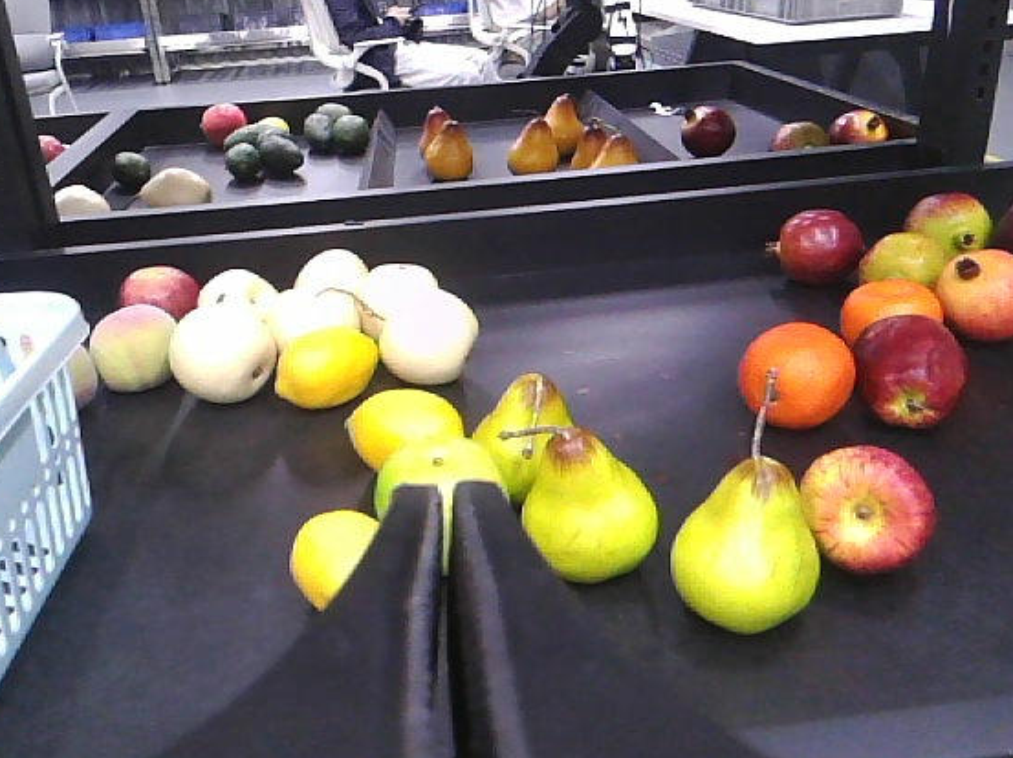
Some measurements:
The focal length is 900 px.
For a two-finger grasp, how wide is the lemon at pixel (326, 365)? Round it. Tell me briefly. The lemon at pixel (326, 365): about 3 inches.
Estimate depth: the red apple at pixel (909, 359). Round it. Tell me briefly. Around 25 inches.
